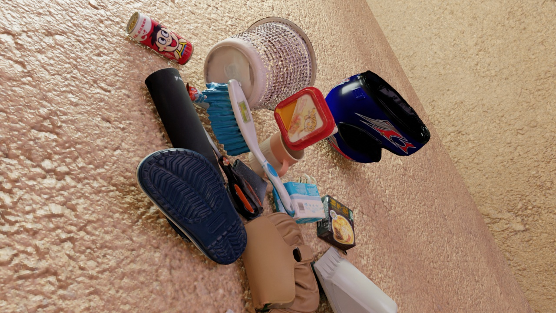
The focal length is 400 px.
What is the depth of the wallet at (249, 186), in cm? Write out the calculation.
Edge pixels: (247, 166), (247, 219)
Actual span across the line of sight ~ 11.4 cm
Apparent span = 219 - 166 = 53 px
Distance from the camera = focal length * actual span / apparent span = 400 * 11.4 / 53 = 86.0 cm
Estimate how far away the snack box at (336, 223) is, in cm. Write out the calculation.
Edge pixels: (326, 195), (346, 252)
Actual span across the line of sight ~ 15.8 cm
Apparent span = sqrt((346 - 326)**2 + (252 - 195)**2) = 60 px
Distance from the camera = focal length * actual span / apparent span = 400 * 15.8 / 60 = 105.3 cm
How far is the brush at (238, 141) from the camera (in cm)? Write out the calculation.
Edge pixels: (231, 79), (292, 217)
Actual span across the line of sight ~ 31.1 cm
Apparent span = sqrt((292 - 231)**2 + (217 - 79)**2) = 151 px
Distance from the camera = focal length * actual span / apparent span = 400 * 31.1 / 151 = 82.4 cm
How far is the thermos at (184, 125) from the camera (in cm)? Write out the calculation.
Edge pixels: (171, 67), (223, 182)
Actual span across the line of sight ~ 24.0 cm
Apparent span = sqrt((223 - 171)**2 + (182 - 67)**2) = 126 px
Distance from the camera = focal length * actual span / apparent span = 400 * 24.0 / 126 = 76.2 cm
